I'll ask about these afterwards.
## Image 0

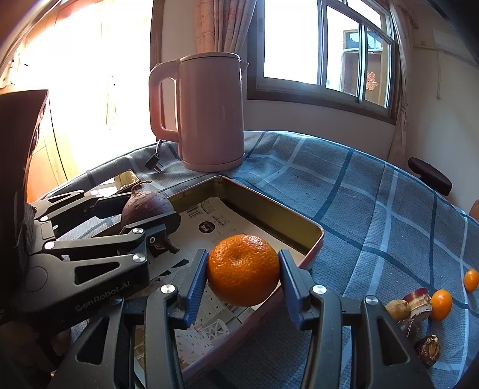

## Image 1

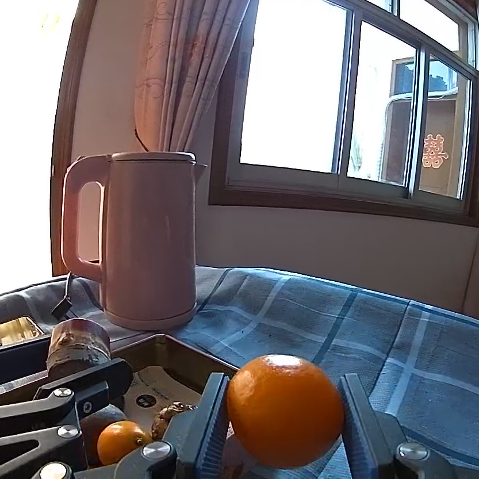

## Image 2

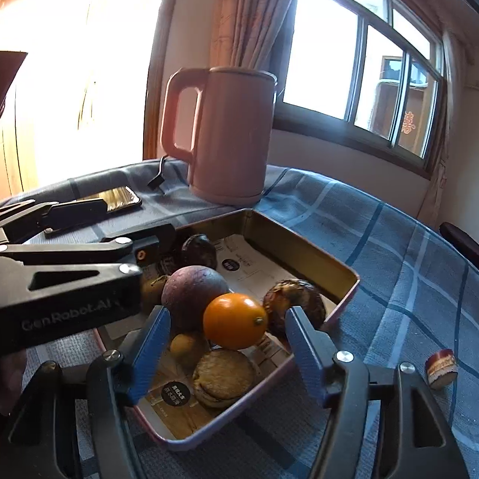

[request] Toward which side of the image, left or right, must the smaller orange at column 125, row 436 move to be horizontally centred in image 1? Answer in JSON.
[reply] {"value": "right"}
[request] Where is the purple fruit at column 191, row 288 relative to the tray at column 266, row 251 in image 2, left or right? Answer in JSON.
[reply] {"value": "left"}
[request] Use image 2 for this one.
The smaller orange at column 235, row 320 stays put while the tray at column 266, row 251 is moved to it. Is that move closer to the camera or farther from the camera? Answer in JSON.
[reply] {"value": "closer"}
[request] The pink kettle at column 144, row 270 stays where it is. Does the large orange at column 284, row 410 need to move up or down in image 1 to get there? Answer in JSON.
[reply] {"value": "up"}
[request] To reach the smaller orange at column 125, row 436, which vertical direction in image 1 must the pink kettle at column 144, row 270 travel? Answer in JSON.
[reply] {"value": "down"}
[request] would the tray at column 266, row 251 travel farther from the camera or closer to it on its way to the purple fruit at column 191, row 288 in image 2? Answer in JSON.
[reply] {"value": "closer"}
